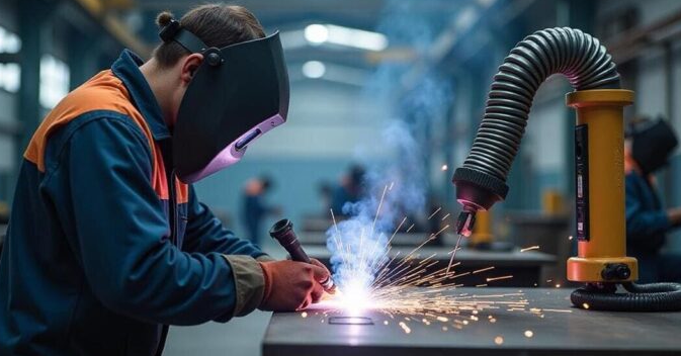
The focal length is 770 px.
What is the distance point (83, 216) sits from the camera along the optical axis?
4.02ft

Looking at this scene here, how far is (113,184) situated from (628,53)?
6817mm

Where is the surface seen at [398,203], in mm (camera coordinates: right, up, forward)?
(532, -238, 7139)

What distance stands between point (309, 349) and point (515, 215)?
25.3 ft

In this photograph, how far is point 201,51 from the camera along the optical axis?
144cm

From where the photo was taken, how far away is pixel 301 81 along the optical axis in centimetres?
2084

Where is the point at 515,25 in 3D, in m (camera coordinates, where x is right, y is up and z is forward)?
(2.33, 2.03, 10.33)

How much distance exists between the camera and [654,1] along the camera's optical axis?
275 inches

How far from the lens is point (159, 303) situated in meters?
1.24

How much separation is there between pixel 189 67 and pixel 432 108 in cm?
1608

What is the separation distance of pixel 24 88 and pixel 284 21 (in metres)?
6.90

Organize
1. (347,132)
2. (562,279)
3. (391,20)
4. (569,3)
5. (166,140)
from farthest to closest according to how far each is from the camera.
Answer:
(347,132)
(391,20)
(569,3)
(562,279)
(166,140)

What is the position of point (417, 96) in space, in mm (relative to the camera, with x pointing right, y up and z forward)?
(1635, 1733, 16458)

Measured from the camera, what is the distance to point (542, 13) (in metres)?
9.97

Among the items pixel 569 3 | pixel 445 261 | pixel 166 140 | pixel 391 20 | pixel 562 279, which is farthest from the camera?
pixel 391 20

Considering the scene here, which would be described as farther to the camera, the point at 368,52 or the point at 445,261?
the point at 368,52

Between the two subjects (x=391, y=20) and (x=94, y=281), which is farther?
(x=391, y=20)

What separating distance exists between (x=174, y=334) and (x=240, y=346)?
651 mm

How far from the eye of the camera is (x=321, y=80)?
68.6ft

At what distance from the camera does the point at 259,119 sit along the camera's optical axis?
4.79 ft

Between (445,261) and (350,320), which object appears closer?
(350,320)

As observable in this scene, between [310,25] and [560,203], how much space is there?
8.78m

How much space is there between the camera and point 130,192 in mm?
1236
